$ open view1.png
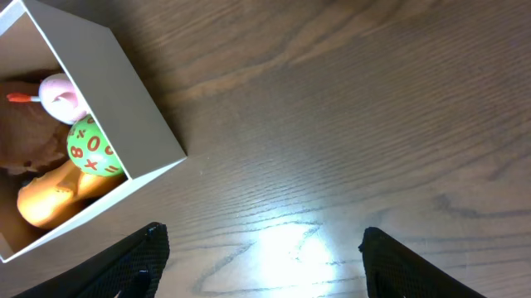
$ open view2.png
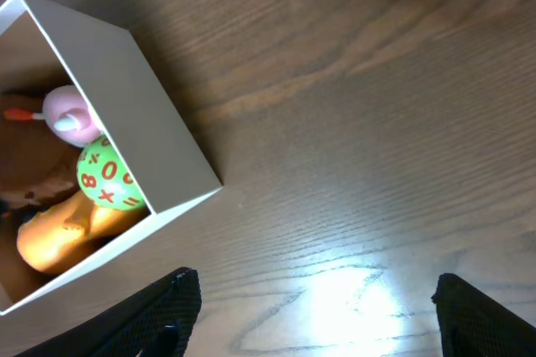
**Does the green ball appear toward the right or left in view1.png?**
left

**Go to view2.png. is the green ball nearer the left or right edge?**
left

